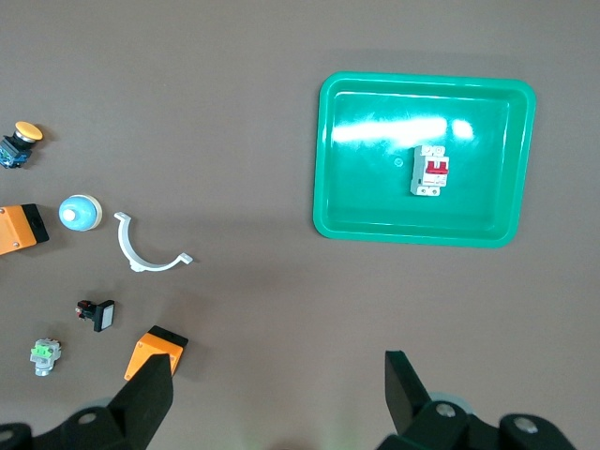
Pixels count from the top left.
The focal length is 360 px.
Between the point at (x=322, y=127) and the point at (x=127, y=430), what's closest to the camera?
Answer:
the point at (x=127, y=430)
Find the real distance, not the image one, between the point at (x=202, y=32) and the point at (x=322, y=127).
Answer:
approximately 25.0cm
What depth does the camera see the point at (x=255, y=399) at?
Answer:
approximately 68.7cm
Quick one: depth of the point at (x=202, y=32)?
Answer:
approximately 58.2cm
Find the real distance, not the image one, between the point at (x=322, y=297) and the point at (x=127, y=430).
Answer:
approximately 54.6cm
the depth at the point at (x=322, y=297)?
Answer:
approximately 64.7cm
